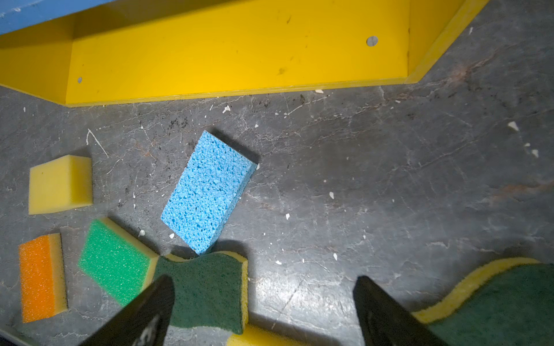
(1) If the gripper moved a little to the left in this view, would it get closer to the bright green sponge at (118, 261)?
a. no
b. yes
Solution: b
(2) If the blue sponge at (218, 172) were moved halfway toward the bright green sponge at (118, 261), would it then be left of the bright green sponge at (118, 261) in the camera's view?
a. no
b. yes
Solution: a
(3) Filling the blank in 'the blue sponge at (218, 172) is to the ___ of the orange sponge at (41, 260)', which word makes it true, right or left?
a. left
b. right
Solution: b
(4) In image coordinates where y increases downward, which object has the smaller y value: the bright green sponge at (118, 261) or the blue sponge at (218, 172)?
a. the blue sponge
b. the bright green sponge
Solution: a
